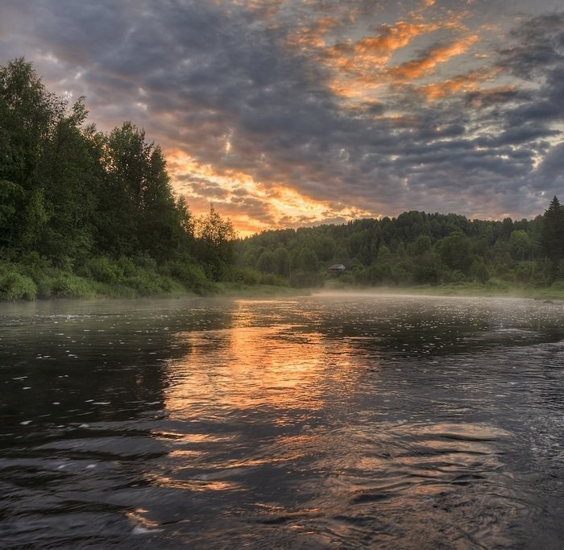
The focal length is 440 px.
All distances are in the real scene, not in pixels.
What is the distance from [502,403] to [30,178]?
4948cm

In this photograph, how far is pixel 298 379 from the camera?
10.2m

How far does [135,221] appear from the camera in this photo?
70.8m

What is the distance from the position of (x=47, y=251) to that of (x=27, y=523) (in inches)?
1950

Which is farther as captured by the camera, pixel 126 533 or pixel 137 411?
pixel 137 411

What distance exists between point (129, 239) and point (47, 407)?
214 ft

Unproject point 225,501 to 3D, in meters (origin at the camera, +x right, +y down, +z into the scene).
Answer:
(-0.55, 2.19, 4.29)

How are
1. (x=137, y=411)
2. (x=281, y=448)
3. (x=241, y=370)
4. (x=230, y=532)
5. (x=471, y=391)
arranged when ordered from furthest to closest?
1. (x=241, y=370)
2. (x=471, y=391)
3. (x=137, y=411)
4. (x=281, y=448)
5. (x=230, y=532)

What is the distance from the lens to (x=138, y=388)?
368 inches

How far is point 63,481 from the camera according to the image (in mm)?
4770

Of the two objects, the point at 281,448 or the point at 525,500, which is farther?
the point at 281,448

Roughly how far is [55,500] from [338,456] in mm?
3112

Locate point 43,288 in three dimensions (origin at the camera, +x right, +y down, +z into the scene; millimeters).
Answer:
(-22869, 1311, 42500)

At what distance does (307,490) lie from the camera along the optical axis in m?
4.57

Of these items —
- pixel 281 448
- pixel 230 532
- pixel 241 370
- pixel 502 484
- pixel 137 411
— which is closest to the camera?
pixel 230 532

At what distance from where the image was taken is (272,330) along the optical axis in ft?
72.3

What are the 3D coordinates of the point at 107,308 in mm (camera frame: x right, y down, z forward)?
(-15704, 2974, 39969)

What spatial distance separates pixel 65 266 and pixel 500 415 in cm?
4935

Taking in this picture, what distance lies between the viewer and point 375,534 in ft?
12.4

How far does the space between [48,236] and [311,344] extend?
1581 inches

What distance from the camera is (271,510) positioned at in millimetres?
4129

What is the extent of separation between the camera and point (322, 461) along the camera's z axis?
5293 mm

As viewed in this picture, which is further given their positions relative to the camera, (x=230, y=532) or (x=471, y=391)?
(x=471, y=391)
